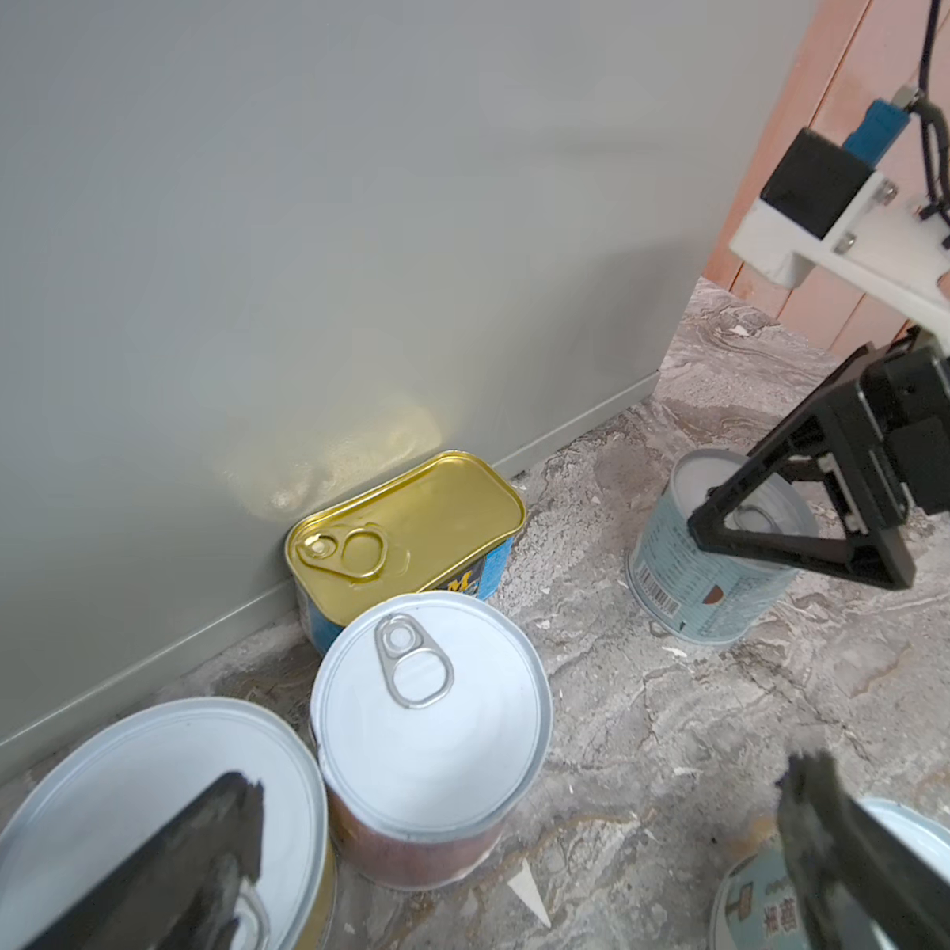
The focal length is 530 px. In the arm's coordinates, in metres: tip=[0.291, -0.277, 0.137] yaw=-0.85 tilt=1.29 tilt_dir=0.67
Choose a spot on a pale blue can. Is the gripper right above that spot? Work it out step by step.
Pale blue can: pixel (698, 576)
Where the gripper would land: (444, 939)
Offset right in the picture ≈ 0.107 m
Offset up in the picture ≈ 0.122 m
Picture right, in the arm's axes = (cos(yaw), sin(yaw)) = (cos(-0.85), sin(-0.85)) = (0.660, -0.751)
Picture up, in the arm's axes = (-sin(yaw), cos(yaw)) = (0.751, 0.660)
Move = offset right × picture right + offset up × picture up = 0.107 × (0.660, -0.751) + 0.122 × (0.751, 0.660) = (0.162, 0.000) m
Target = tip + move = (0.291, -0.277) + (0.162, 0.000) = (0.453, -0.277) m
Length of the move = √(0.162² + 0.000²) = 0.162 m
Lined up (within 0.02 m)? 0.162 ≥ 0.02, so no
